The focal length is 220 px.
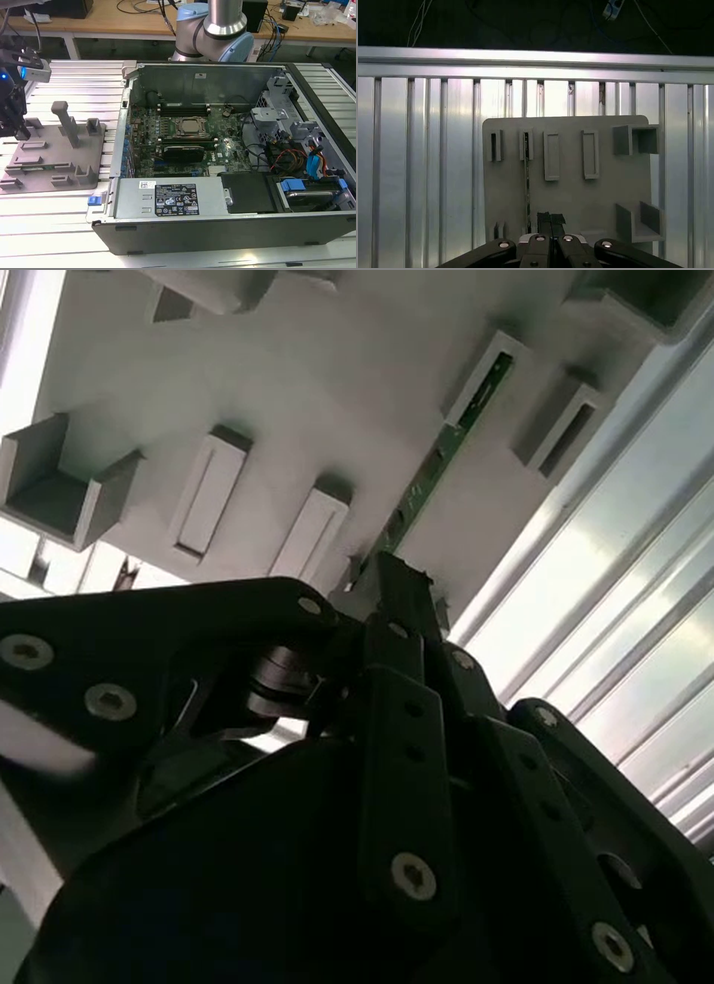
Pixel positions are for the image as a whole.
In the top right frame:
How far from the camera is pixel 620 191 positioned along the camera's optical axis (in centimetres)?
27.2

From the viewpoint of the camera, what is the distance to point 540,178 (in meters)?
0.268

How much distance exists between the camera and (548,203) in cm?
26.8

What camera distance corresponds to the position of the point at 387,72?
267mm

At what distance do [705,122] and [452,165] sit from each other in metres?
0.333

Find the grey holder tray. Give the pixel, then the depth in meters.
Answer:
[603,189], 0.271 meters

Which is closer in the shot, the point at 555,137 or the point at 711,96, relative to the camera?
the point at 555,137

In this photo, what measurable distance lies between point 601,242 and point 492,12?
1217 millimetres

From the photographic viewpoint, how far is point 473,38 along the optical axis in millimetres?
1088

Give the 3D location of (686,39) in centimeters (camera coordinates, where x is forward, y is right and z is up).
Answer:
(115.9, 80.6, 51.9)

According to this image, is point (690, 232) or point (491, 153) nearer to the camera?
point (491, 153)

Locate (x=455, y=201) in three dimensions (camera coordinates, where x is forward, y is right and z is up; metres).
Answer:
(0.270, -0.098, -0.079)

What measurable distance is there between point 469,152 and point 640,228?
0.727 ft

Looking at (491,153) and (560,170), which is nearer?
(491,153)

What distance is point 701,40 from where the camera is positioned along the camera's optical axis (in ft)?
3.818

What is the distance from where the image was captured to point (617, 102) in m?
0.284

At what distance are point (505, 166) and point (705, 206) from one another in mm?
267

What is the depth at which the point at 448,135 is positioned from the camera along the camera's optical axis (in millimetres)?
271
